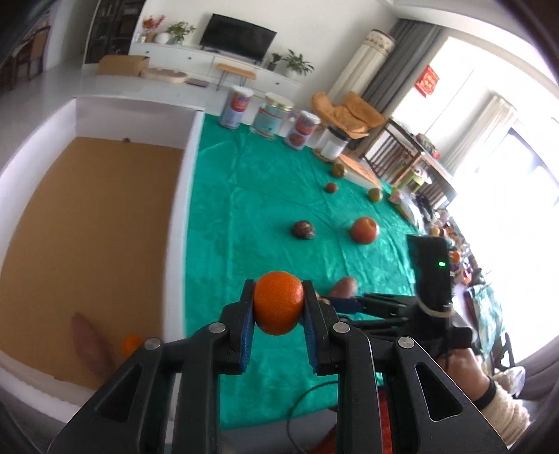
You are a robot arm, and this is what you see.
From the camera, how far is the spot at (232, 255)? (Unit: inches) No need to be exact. Approx. 13 inches.
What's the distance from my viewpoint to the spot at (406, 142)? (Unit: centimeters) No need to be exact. Approx. 200 centimeters.
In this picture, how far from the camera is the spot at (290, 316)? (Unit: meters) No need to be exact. Approx. 0.10 meters.
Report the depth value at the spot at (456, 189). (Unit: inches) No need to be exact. Approx. 89 inches.
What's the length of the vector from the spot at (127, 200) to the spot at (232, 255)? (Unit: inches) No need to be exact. Approx. 8 inches.
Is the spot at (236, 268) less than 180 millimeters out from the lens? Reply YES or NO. NO.
